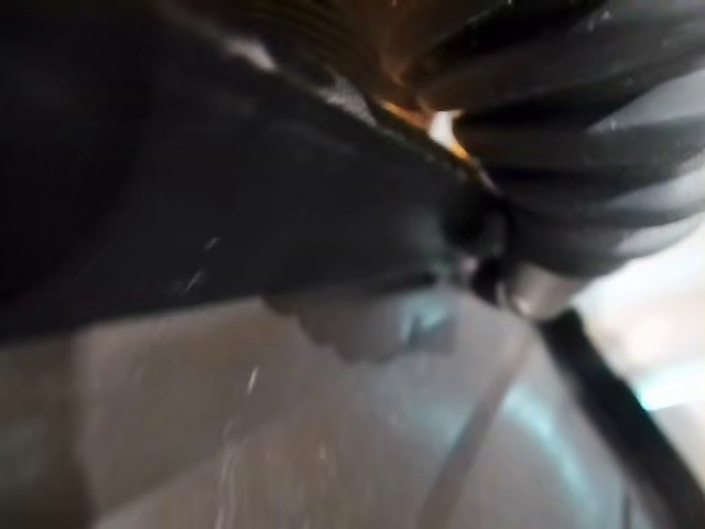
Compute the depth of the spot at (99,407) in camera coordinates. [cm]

8.7 centimeters

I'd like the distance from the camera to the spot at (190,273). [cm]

6.5 centimeters

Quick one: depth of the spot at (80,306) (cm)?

6.3 centimeters

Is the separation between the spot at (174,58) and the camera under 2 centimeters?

Nope

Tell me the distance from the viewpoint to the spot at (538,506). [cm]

14.3 centimeters

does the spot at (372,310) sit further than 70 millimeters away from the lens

Yep

